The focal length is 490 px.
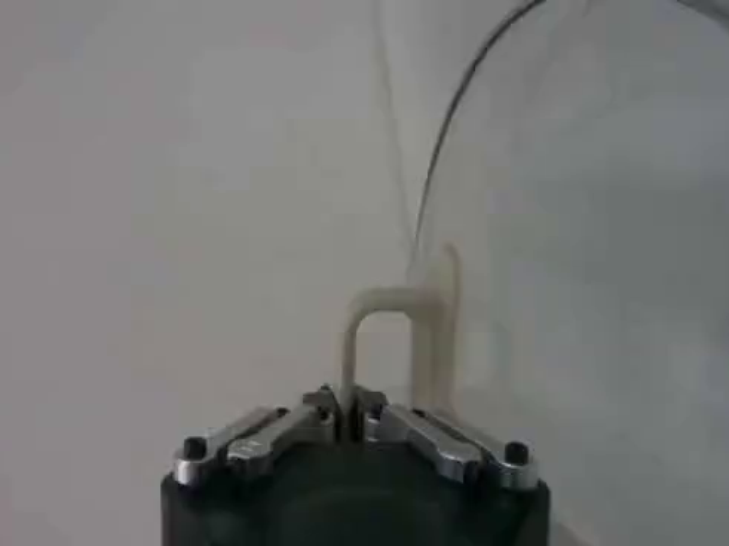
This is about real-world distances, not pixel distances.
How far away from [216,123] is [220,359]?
0.866ft

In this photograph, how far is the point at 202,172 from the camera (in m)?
0.526

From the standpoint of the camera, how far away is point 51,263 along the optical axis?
1.677 ft

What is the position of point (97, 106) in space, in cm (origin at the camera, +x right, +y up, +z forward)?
(-29.2, 18.3, 50.7)

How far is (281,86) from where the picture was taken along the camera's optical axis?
53.0 cm

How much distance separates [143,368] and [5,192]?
0.810ft

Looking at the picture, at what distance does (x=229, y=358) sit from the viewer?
1.791 feet

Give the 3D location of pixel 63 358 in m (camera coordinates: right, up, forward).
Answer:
(-0.341, -0.097, 0.521)

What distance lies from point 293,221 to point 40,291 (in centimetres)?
29.3

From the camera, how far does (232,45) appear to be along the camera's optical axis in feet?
1.714

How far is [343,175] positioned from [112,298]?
0.293 metres

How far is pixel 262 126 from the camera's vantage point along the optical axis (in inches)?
20.86

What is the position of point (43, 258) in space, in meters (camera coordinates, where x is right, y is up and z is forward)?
(-0.356, 0.016, 0.510)

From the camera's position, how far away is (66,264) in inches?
20.21

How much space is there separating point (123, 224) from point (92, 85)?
155 millimetres

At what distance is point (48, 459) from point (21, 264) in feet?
0.741

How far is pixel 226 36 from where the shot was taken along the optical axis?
521 millimetres

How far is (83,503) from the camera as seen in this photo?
21.20 inches
